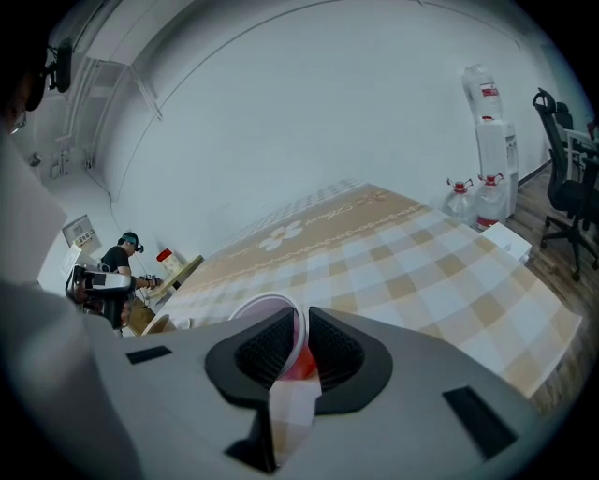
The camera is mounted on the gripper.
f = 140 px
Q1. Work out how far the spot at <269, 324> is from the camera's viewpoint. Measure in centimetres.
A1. approx. 7.7 centimetres

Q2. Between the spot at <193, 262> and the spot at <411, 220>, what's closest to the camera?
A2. the spot at <411, 220>

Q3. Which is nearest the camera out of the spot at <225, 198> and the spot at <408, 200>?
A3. the spot at <408, 200>

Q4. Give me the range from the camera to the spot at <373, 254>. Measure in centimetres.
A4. approx. 20.9 centimetres

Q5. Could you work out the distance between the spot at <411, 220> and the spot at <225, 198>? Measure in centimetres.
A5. approx. 115.9 centimetres

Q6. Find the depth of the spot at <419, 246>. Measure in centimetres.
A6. approx. 17.1 centimetres

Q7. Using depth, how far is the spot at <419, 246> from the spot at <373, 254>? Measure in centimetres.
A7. approx. 7.2 centimetres

